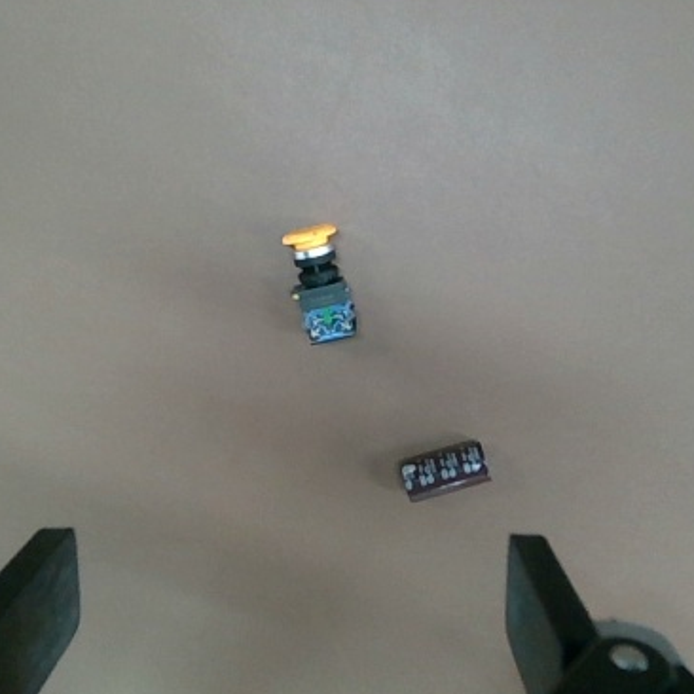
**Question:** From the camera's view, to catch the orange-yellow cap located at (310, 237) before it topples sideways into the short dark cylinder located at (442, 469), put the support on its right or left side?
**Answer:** Right.

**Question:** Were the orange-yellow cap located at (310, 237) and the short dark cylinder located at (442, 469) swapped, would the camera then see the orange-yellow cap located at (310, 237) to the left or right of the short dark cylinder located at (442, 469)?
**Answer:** Right.

